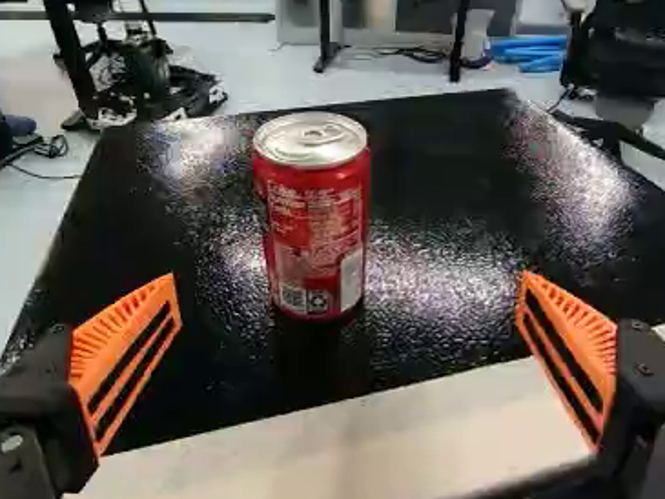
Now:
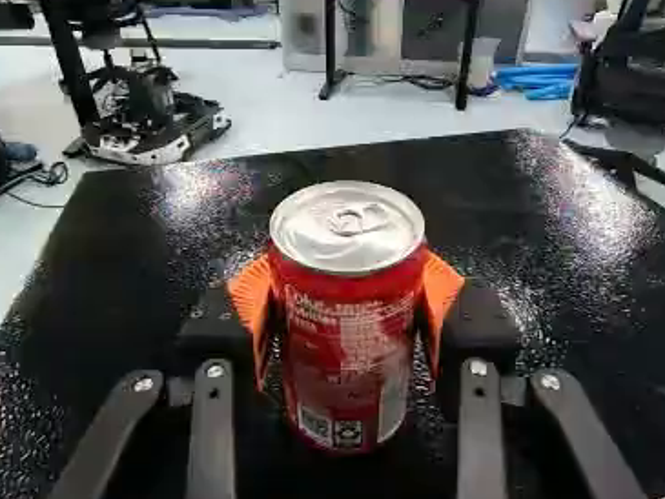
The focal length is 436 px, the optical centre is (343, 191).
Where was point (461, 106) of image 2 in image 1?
[455, 78]
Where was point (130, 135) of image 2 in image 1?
[127, 108]
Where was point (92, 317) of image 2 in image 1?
[124, 236]
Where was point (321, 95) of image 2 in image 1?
[316, 68]
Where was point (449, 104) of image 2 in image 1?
[443, 77]
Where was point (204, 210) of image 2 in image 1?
[212, 157]
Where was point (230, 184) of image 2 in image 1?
[233, 137]
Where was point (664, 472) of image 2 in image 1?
hidden
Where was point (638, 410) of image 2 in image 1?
hidden
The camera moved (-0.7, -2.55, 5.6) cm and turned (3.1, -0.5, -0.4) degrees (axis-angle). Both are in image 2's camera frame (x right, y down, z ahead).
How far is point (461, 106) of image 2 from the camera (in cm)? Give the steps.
In image 1: (455, 78)
Lens distortion: small
Corrected for the turn = (455, 78) rotated by (-3.1, 0.5, 0.4) degrees = (458, 103)
Disparity in x = 458 - 461 = -3 px, too small to triangulate
Depth ≈ 272.1 cm
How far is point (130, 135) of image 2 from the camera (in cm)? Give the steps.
In image 1: (127, 108)
Lens distortion: small
Corrected for the turn = (127, 108) rotated by (-3.1, 0.5, 0.4) degrees = (134, 131)
Disparity in x = 134 - 130 = 4 px, too small to triangulate
Depth ≈ 200.8 cm
